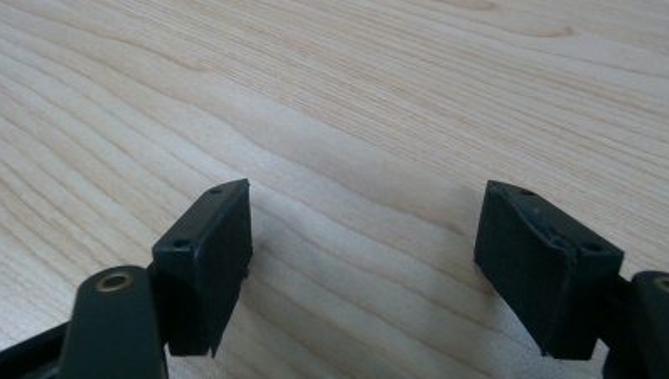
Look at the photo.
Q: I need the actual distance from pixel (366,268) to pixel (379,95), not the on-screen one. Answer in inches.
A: 2.6 inches
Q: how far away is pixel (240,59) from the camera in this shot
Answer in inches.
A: 5.7 inches
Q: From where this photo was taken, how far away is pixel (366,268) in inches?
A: 4.1 inches
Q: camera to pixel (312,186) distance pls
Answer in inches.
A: 4.6 inches
